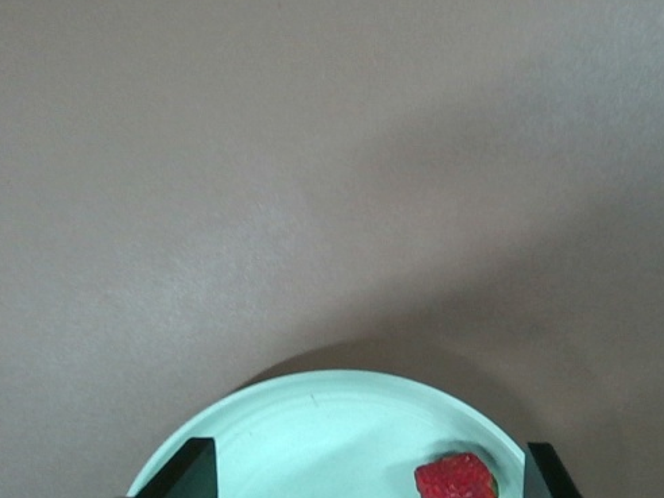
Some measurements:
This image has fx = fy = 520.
Question: For the red strawberry at pixel x=456, y=485, what's the left/right correction for the gripper (metres)? Roughly is fine.
Answer: 0.03 to the right

Question: Quick sanity check: is the mint-green plate at pixel x=321, y=450 closer than 0.04 metres to the end effector tips?
Answer: No

Question: How far past the fingertips, in the pointing direction, is the red strawberry at pixel x=456, y=485 (metres)? Roughly is fine.
Answer: 0.05

